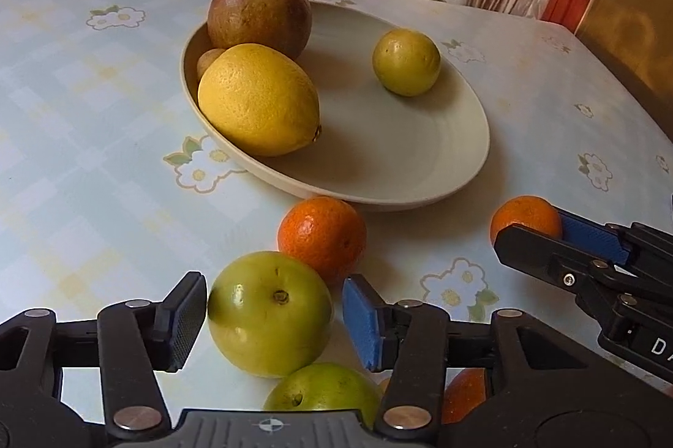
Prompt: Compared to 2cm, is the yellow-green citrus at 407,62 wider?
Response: yep

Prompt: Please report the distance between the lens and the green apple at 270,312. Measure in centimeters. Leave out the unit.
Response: 15.1

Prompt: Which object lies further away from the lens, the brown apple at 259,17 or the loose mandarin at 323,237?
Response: brown apple

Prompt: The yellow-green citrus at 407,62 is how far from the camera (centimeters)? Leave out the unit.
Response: 28.3

